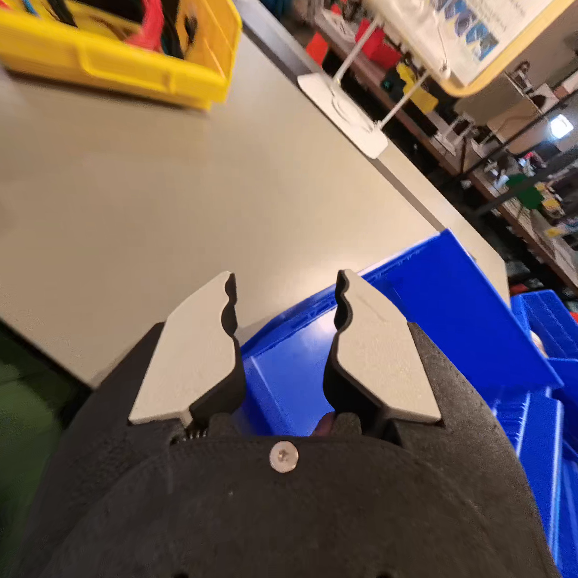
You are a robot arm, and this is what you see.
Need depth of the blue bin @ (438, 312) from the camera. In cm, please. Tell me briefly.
The distance between the lens and the blue bin @ (438, 312) is 32.9 centimetres.
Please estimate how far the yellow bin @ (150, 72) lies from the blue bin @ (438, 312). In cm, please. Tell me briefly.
Going straight from the yellow bin @ (150, 72) to the blue bin @ (438, 312) covers 43.1 centimetres.
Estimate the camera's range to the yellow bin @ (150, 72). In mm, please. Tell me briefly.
In camera coordinates, the yellow bin @ (150, 72) has a depth of 243 millimetres.
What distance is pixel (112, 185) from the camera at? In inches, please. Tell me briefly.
From where the picture was taken, pixel (112, 185) is about 8.6 inches away.
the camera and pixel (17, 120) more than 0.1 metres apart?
Yep
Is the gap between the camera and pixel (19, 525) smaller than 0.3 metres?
Yep
